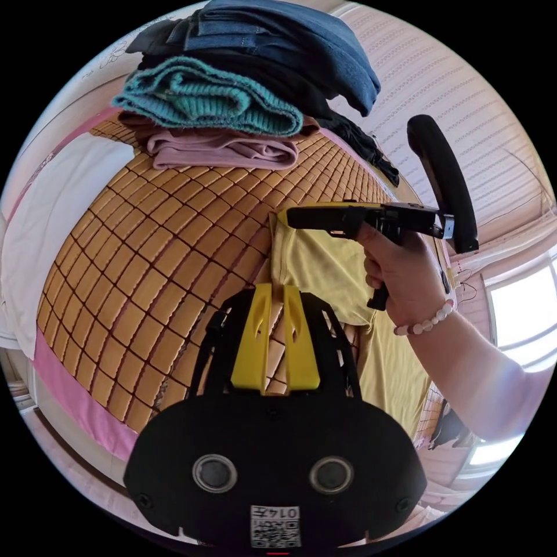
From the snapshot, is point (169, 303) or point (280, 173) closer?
point (169, 303)

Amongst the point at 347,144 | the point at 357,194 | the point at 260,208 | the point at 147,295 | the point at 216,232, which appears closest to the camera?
the point at 147,295

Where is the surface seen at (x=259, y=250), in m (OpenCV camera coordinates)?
(-0.025, -0.039, 0.190)

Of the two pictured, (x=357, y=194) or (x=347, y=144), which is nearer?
(x=357, y=194)

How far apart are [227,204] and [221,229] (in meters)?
0.041

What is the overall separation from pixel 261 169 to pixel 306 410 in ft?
1.011

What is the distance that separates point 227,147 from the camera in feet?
0.683

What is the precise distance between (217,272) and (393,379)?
1.200 ft

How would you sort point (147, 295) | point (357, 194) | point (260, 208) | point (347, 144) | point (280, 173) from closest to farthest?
point (147, 295), point (260, 208), point (280, 173), point (357, 194), point (347, 144)

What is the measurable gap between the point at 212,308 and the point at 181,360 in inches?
2.27

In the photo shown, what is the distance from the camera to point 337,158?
0.406 metres

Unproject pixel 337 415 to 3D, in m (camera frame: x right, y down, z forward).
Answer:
(0.020, 0.045, 0.043)

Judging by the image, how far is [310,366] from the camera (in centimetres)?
6.6

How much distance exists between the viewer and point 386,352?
0.250 metres

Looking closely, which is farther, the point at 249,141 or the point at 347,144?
the point at 347,144

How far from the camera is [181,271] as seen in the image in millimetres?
145

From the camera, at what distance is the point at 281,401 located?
0.049 meters

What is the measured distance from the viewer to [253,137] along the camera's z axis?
0.603 feet

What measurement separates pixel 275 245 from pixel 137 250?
6.08 inches

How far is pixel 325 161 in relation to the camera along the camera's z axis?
0.358 metres

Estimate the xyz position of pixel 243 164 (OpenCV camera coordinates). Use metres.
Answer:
(-0.057, -0.185, 0.210)

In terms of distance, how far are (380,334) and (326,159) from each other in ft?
1.471

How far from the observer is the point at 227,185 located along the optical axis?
198mm
